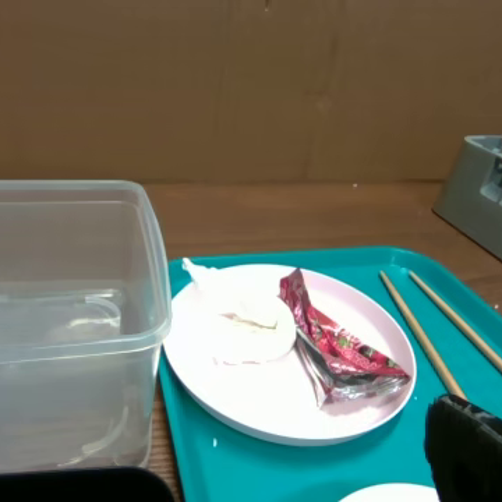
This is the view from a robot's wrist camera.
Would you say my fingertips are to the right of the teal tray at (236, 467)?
no
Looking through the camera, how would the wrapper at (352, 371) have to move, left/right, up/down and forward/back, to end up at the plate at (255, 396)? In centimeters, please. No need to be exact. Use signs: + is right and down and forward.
(-6, 2, 0)
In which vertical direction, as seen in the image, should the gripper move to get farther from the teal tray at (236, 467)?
up
